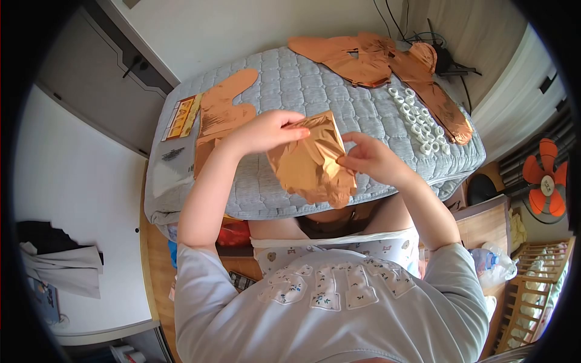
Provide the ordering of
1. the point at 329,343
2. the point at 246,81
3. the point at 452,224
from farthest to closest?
the point at 246,81 > the point at 452,224 > the point at 329,343

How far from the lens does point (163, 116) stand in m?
0.573

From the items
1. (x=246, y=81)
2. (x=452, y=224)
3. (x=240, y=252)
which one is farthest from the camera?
(x=240, y=252)

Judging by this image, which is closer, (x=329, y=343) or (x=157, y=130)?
(x=329, y=343)

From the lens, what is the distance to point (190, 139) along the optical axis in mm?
509

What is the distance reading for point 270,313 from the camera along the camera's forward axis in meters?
0.217

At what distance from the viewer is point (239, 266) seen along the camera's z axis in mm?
713

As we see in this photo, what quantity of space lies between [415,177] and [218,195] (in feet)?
1.109

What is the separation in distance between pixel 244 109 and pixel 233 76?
19.8 cm

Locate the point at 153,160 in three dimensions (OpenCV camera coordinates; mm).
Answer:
(-521, -103, 518)

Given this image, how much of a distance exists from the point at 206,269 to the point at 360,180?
364mm

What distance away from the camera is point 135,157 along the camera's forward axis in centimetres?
146.9

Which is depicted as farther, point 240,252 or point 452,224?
point 240,252

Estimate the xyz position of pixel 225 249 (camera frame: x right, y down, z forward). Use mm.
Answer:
(-322, 271, 754)

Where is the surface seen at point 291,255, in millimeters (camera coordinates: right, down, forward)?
(-19, 212, 568)

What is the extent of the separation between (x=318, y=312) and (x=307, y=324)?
26 millimetres

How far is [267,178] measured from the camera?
0.440 meters

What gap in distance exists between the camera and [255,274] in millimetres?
704

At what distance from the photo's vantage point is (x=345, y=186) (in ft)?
1.075

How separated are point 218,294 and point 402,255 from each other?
0.535 meters

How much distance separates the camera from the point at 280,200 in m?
0.452

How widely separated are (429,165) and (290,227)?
0.470m

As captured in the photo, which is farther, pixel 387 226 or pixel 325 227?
pixel 325 227
